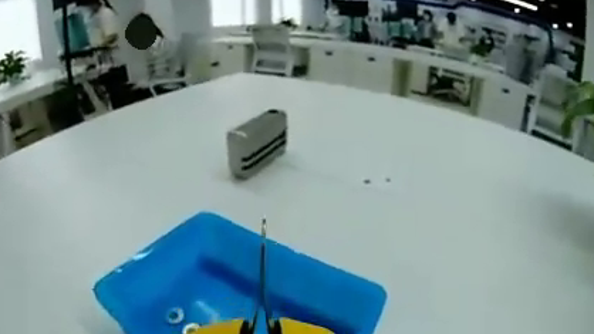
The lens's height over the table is 0.205 meters.
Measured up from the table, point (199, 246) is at 0.027 meters.
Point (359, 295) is 0.043 meters above the table.
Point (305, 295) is 0.020 meters above the table.
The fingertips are 0.090 meters off the table.
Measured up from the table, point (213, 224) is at 0.048 meters.
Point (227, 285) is 0.000 meters above the table.
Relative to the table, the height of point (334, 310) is 0.019 meters.
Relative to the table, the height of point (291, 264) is 0.044 meters.
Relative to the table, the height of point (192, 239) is 0.038 meters.
